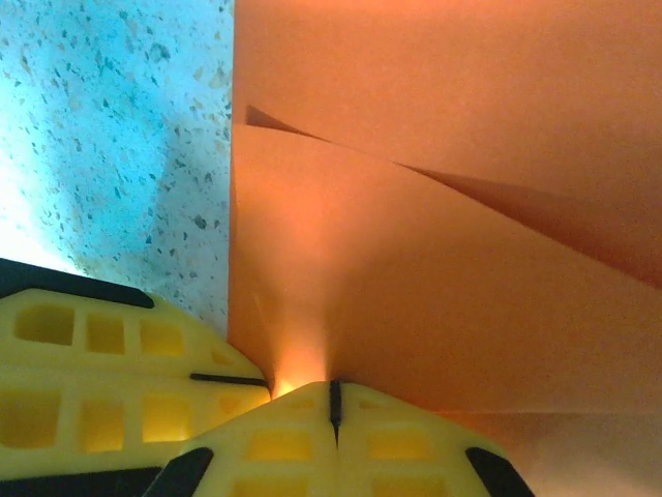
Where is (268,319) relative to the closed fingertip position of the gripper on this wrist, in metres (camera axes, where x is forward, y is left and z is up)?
(0.001, 0.016, 0.019)

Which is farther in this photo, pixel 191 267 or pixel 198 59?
pixel 191 267

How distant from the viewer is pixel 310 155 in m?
0.073

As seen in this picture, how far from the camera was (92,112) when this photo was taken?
0.101 metres

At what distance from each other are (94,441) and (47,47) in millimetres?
95

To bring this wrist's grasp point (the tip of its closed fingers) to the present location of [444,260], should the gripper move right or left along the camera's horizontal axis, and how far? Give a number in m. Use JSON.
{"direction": "right", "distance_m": 0.017}

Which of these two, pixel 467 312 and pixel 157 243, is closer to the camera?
pixel 467 312

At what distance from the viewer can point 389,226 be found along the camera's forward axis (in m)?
0.071

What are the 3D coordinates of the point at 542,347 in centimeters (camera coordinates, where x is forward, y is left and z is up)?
(6.4, -3.4, -1.5)

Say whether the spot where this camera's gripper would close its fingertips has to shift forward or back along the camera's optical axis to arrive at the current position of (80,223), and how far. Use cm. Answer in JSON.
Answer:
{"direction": "forward", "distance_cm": 3.2}

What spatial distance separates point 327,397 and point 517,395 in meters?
0.035

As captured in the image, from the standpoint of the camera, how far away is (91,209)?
11.8 cm

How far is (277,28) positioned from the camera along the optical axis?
0.068 meters

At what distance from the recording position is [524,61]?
0.052 metres

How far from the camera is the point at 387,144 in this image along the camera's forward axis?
0.214 ft

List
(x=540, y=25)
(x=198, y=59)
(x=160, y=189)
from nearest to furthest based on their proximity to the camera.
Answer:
(x=540, y=25) < (x=198, y=59) < (x=160, y=189)

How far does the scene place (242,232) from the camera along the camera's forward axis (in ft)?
0.290

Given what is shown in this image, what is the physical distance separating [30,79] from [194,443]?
10.8 cm

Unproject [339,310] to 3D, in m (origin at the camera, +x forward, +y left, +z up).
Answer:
(0.083, -0.001, -0.012)

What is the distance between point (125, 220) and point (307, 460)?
0.275 ft

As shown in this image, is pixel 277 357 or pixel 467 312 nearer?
pixel 467 312

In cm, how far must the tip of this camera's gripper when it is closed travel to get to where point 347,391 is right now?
1.2

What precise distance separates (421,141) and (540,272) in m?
0.027

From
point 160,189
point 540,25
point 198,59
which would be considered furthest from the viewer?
point 160,189

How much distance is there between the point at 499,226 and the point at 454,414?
0.126 feet

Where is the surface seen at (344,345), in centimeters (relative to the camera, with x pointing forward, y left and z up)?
(8.6, -0.3, -2.0)

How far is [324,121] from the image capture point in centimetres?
6.9
